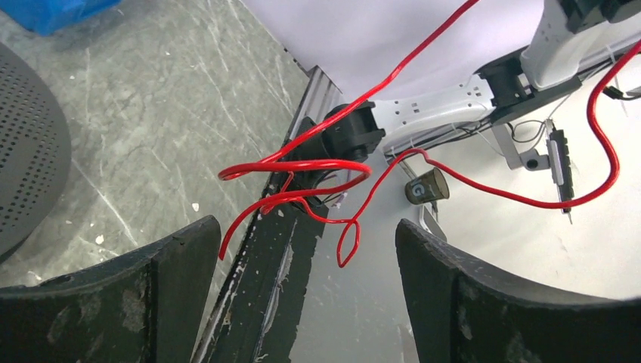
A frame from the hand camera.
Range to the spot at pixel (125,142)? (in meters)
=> It's roughly 0.348 meters from the lens.
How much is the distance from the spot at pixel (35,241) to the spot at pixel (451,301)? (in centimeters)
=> Around 32.0 centimeters, point to point.
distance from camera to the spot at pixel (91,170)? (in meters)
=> Somewhere near 0.314 meters.
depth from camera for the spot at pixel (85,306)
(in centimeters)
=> Close to 6.4 centimeters.
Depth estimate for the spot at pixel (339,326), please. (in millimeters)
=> 492 millimeters.
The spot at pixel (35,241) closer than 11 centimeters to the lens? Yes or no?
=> No.
